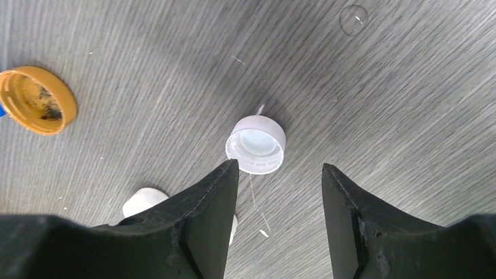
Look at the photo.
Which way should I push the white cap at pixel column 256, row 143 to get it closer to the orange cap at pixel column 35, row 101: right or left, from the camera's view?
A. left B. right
A.
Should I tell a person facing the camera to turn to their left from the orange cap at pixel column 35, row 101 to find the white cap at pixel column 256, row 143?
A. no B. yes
B.
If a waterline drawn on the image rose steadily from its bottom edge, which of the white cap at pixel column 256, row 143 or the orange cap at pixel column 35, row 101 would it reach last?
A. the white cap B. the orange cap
B.
